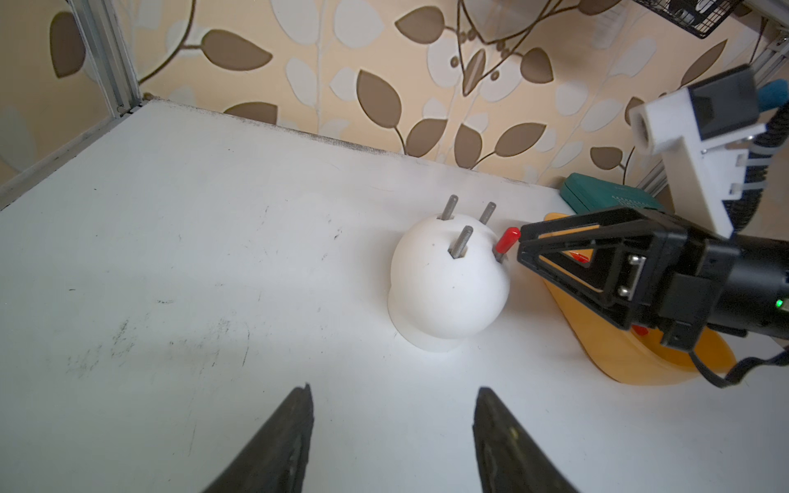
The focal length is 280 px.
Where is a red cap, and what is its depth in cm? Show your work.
Location: (511, 235)
Opposite edges: (498, 252), (517, 228)
Size in the image = √((517 − 498)² + (252 − 228)²) = 31 px
Real size ≈ 2.4 cm
Distance = focal length × real size ÷ size in the image = 280 × 2.4 ÷ 31 = 21.7 cm
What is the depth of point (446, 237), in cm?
23.8
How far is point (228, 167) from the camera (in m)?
0.396
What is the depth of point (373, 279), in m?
0.329
